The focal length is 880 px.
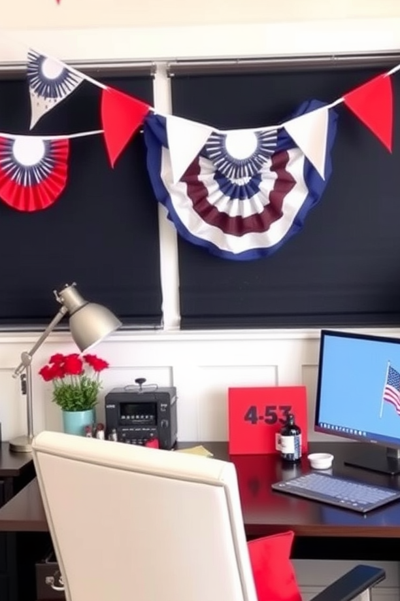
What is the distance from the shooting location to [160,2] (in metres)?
3.02

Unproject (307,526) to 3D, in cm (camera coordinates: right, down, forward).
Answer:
(26, 55, 218)

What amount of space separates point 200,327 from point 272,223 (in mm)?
455

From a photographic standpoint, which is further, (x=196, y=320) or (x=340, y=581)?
(x=196, y=320)

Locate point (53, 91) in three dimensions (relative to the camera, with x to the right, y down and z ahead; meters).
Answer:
(-0.50, -0.72, 2.98)

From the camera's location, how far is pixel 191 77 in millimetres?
3022

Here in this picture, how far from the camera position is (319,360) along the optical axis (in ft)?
9.21

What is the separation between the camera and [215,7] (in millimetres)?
3003

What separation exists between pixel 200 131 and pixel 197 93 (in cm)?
20

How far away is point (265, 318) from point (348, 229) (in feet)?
1.39

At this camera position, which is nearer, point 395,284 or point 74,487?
point 74,487

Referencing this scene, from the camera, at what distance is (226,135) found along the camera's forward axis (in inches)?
116

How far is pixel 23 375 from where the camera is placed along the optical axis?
119 inches

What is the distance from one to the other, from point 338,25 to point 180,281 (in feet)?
3.43

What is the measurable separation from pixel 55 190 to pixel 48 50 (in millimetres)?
491

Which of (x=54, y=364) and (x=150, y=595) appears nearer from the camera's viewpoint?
(x=150, y=595)

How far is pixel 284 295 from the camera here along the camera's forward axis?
10.1 ft

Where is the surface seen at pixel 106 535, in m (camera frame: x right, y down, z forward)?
(-0.18, 0.45, 1.74)

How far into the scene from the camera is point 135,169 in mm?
3086

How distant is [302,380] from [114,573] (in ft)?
4.71

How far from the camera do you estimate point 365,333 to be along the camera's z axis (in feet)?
9.05
